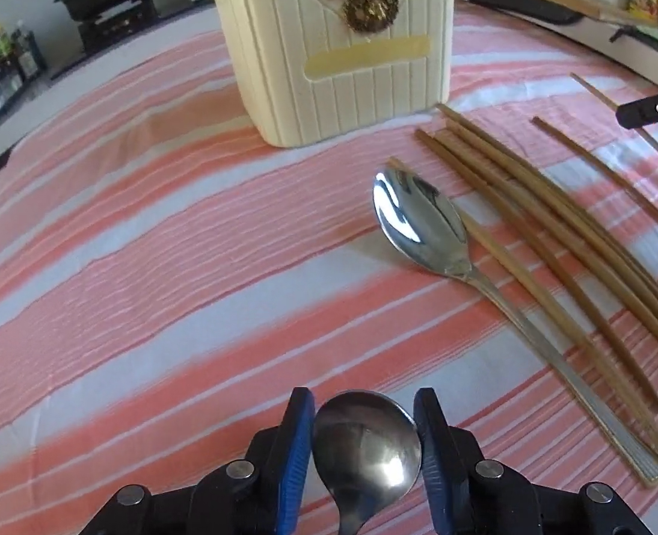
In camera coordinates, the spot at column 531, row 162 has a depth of 223 mm.
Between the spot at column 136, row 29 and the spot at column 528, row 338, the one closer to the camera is the spot at column 528, row 338.
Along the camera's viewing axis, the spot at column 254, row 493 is 68 mm out.
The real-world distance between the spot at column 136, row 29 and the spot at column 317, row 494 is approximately 828 mm.
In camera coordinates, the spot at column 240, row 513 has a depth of 62 mm.
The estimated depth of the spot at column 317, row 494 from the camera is 120 mm.
